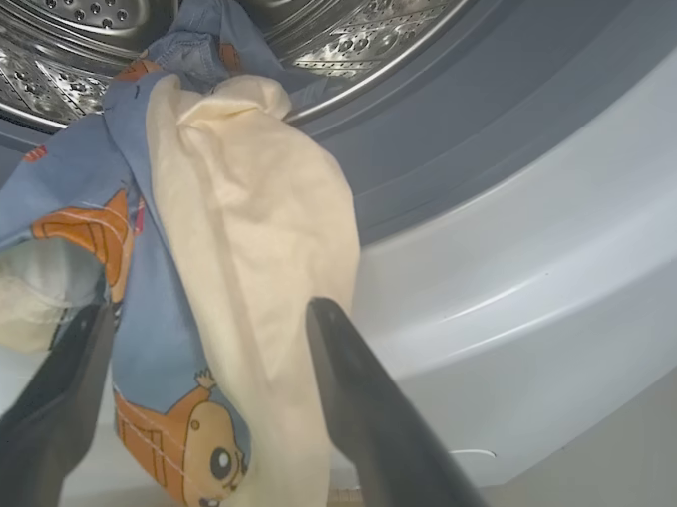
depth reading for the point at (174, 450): 138 mm
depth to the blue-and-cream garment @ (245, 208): 150 mm
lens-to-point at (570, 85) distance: 160 mm
